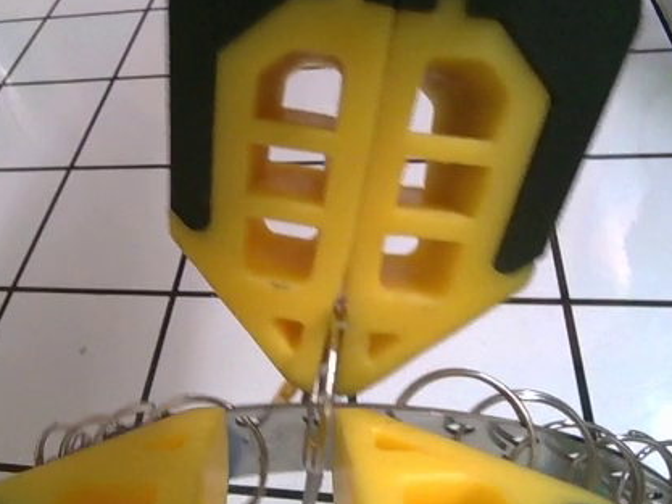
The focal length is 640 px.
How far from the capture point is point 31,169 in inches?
16.46

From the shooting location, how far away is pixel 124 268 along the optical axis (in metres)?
0.358

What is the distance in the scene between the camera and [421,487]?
0.246ft

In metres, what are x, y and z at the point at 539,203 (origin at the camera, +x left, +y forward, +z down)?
(-0.026, 0.086, -0.006)

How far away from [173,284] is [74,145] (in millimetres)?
155

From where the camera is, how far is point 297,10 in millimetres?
72

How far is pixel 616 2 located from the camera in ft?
0.234

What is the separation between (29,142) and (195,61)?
1.376 ft

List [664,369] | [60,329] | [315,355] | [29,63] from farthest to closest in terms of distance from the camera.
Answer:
1. [29,63]
2. [60,329]
3. [664,369]
4. [315,355]

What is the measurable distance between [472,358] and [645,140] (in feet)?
0.590

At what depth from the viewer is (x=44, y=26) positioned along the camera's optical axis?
1.765ft

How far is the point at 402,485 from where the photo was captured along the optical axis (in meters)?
0.073

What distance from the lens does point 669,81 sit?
41.4 cm

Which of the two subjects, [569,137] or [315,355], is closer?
[569,137]

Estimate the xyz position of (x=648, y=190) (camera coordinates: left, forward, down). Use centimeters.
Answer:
(-16.8, 36.0, -3.4)

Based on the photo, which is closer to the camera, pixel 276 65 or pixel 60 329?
pixel 276 65

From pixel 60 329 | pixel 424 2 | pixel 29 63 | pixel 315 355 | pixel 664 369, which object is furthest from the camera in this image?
pixel 29 63

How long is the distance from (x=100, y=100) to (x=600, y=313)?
14.29 inches

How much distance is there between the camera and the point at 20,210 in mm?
395

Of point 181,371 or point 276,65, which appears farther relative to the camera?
point 181,371

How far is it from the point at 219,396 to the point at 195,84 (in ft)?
0.813

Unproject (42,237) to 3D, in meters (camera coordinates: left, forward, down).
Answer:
(0.181, 0.378, -0.009)

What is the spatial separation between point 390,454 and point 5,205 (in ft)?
1.294
